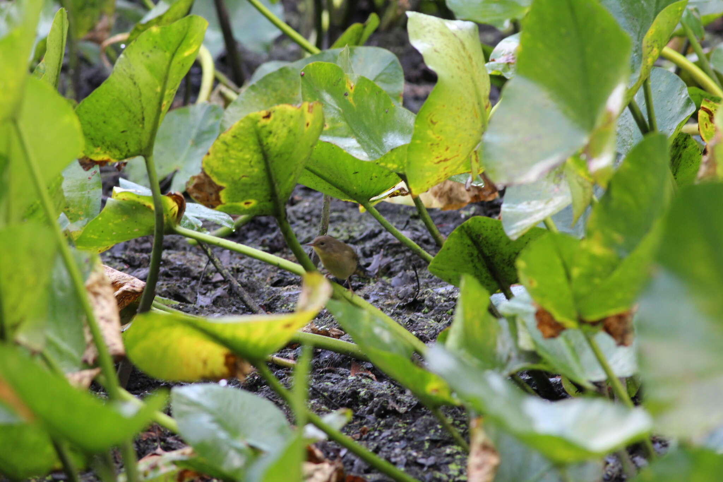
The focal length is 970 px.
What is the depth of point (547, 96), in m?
1.055
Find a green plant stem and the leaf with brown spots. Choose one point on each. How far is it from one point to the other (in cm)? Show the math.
Green plant stem: at (71, 272), depth ≈ 100.0 cm
Leaf with brown spots: at (216, 338), depth ≈ 108.3 cm
Difference across the image ≈ 15.7 cm
Depth difference = 108.3 − 100.0 = 8.3 cm
Straight-line distance = √(difference across the image² + depth difference²) = √(15.7² + 8.3²) = 17.8 cm
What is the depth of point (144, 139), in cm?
133.0
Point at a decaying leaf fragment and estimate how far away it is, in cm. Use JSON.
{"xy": [102, 316], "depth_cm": 109.9}
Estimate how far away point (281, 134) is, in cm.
120.9
